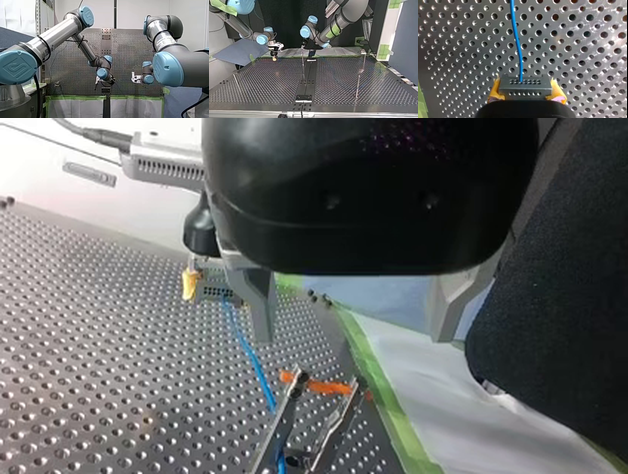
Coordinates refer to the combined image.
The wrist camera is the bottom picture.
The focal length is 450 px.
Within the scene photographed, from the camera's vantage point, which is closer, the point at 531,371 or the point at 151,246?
the point at 151,246

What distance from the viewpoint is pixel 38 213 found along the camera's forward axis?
68.7cm

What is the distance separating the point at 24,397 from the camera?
33.6cm

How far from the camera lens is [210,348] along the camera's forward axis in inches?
20.11

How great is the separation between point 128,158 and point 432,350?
0.670 metres

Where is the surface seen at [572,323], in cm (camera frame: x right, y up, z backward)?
(42.2, -2.2, -75.4)

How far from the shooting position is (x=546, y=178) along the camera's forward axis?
44.83 inches

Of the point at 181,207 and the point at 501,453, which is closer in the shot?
the point at 501,453

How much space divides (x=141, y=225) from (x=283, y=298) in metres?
0.595

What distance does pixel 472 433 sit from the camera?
59.3 cm

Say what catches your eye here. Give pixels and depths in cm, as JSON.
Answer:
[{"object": "forked clip", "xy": [336, 425], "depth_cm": 18.4}]

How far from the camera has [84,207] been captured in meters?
1.114

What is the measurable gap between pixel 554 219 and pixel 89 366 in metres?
0.758

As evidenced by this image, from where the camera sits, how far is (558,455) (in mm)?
638

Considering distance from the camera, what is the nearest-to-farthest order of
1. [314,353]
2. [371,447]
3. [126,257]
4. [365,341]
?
[371,447] < [314,353] < [126,257] < [365,341]

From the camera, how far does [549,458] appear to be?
61.7 cm

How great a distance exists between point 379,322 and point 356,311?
0.050 meters

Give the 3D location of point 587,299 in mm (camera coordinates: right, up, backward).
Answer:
(439, 17, -741)
